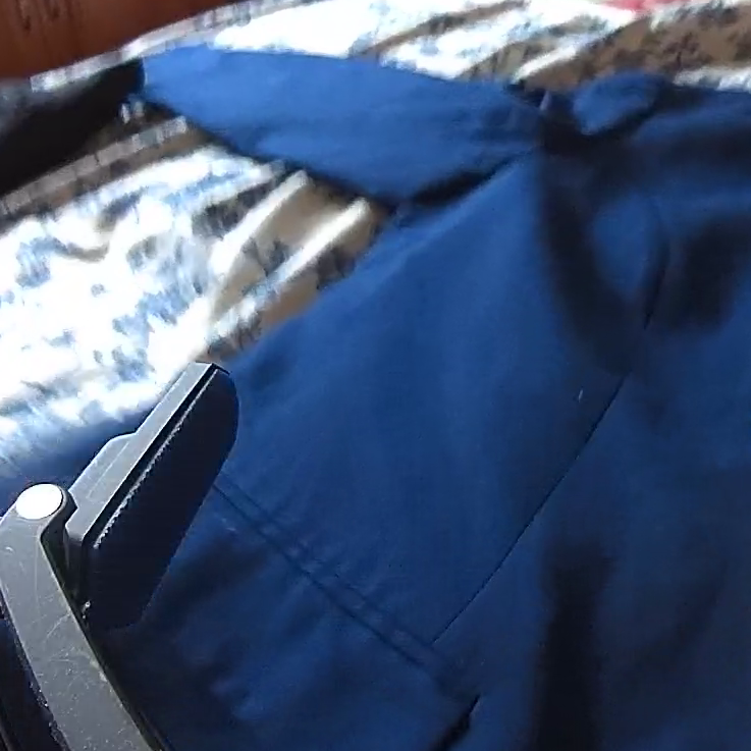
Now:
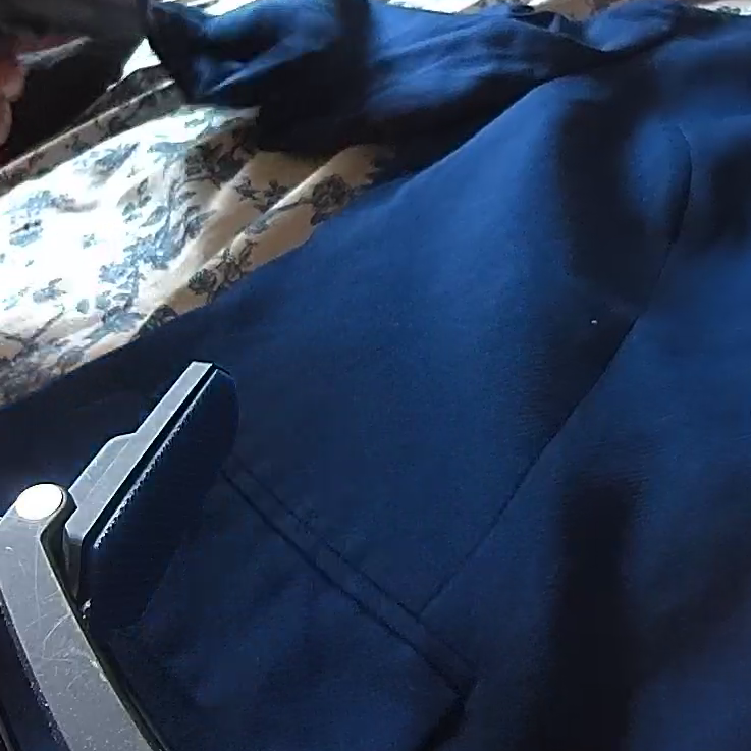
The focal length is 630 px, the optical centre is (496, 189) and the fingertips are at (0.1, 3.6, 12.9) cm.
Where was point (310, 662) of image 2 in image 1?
[337, 682]
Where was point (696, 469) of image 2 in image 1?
[668, 528]
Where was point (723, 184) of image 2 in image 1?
[697, 263]
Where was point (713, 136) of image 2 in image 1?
[689, 215]
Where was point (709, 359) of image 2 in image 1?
[681, 428]
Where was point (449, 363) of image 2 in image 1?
[448, 426]
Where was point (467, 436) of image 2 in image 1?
[467, 494]
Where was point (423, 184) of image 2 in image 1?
[421, 255]
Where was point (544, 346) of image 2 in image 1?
[534, 413]
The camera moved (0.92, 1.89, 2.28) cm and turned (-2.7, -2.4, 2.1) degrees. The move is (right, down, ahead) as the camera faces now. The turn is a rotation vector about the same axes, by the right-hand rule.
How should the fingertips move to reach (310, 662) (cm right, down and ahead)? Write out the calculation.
Match in image 1: (337, 682)
Lens distortion: too large to triangulate
Depth by eye ~ 9.6 cm
Right of the camera ~ -3.8 cm
Down from the camera ~ 9.5 cm
From the fingertips = (right, down, depth) - fingertips = (-3.8, 9.5, 9.6) - (0.1, 3.6, 12.9) = (-3.9, 5.9, -3.3) cm
Between the fingers? no
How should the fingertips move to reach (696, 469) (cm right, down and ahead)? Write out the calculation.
Match in image 1: (668, 528)
Lens distortion: too large to triangulate
Depth by eye ~ 13.1 cm
Right of the camera ~ 4.7 cm
Down from the camera ~ 6.5 cm
From the fingertips = (right, down, depth) - fingertips = (4.7, 6.5, 13.1) - (0.1, 3.6, 12.9) = (4.6, 2.9, 0.2) cm
Between the fingers? no
